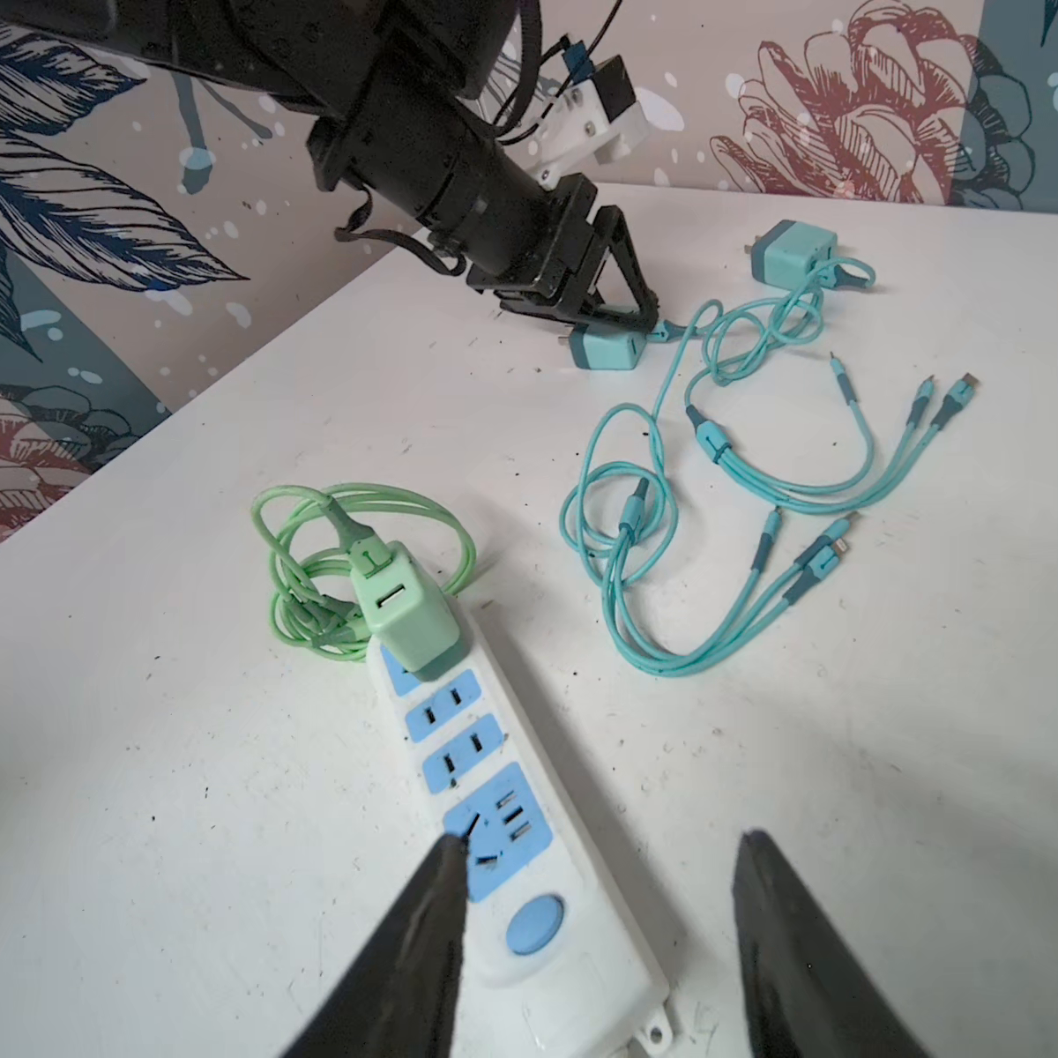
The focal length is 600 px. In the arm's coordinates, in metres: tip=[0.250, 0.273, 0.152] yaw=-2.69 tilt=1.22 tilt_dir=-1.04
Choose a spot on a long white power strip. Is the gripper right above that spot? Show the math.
Long white power strip: at (567, 989)
Going straight down, the gripper lands at: (694, 985)
Error right in the image ≈ -0.036 m
Error up in the image ≈ -0.003 m
Image right, in the arm's axes = (cos(yaw), sin(yaw)) = (cos(-2.69), sin(-2.69)) = (-0.900, -0.436)
Image up, in the arm's axes = (-sin(yaw), cos(yaw)) = (0.436, -0.900)
Move = error right * image right + error up * image up = -0.036 * (-0.900, -0.436) + (-0.003) * (0.436, -0.900) = (0.031, 0.018) m
Target = tip + move = (0.250, 0.273) + (0.031, 0.018) = (0.281, 0.291) m
Length of the move = sqrt(0.031^2 + 0.018^2) = 0.036 m
Lined up (within 0.02 m)? 0.036 >= 0.02, so no
